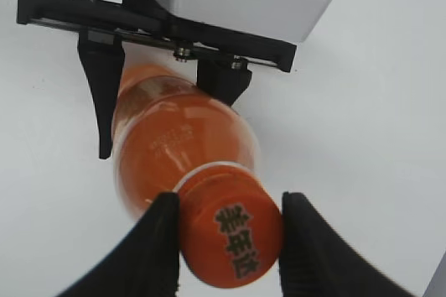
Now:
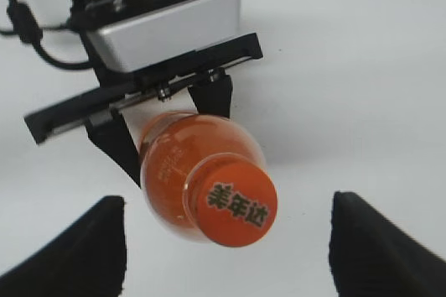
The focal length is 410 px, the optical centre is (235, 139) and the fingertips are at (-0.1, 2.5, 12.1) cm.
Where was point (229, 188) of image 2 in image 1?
[246, 218]
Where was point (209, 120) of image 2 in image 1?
[225, 111]
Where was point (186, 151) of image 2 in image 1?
[195, 136]
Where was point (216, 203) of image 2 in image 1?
[222, 223]
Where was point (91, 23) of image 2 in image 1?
out of view
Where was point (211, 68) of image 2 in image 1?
[237, 54]
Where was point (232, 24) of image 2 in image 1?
[301, 31]
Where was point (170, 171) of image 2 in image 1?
[168, 148]
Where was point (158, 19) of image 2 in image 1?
out of view
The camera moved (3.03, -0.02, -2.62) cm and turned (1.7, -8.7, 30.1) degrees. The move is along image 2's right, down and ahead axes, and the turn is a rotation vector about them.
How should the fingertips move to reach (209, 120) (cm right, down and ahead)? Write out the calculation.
Same point in image 1: (225, 111)
Lens distortion: small
Corrected for the turn = (225, 111) rotated by (-1.7, 8.7, -30.1) degrees = (275, 115)
Disparity in x = 275 − 209 = 66 px
Pixels from centre = 275 − 235 = 40 px
Depth = (focal length × move right − pixels from centre × move ahead) / disparity = (410 × 3.03 − 40 × (-2.62)) / 66 = (1242.3 − (-104.8)) / 66 = 1347.1 / 66 = 20.4 cm
Right of the camera = (x − centre x) × depth / focal length = (209 − 235) × 20.4 / 410 = -1.3 cm
Down from the camera = (y − centre y) × depth / focal length = (120 − 139) × 20.4 / 410 = -0.9 cm
Offset = (right, down, depth) − fingertips = (-1.3, -0.9, 20.4) − (-0.1, 2.5, 12.1) = (-1.2, -3.4, 8.3) cm
Is that point where the fingertips would close? no
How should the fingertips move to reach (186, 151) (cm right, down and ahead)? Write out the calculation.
Same point in image 1: (195, 136)
Lens distortion: small
Corrected for the turn = (195, 136) rotated by (-1.7, 8.7, -30.1) degrees = (262, 152)
Disparity in x = 262 − 186 = 76 px
Pixels from centre = 262 − 235 = 27 px
Depth = (focal length × move right − pixels from centre × move ahead) / disparity = (410 × 3.03 − 27 × (-2.62)) / 76 = (1242.3 − (-70.74)) / 76 = 1313.04 / 76 = 17.3 cm
Right of the camera = (x − centre x) × depth / focal length = (186 − 235) × 17.3 / 410 = -2.1 cm
Down from the camera = (y − centre y) × depth / focal length = (151 − 139) × 17.3 / 410 = 0.5 cm
Offset = (right, down, depth) − fingertips = (-2.1, 0.5, 17.3) − (-0.1, 2.5, 12.1) = (-2.0, -2.0, 5.2) cm
Is that point where the fingertips would close? no
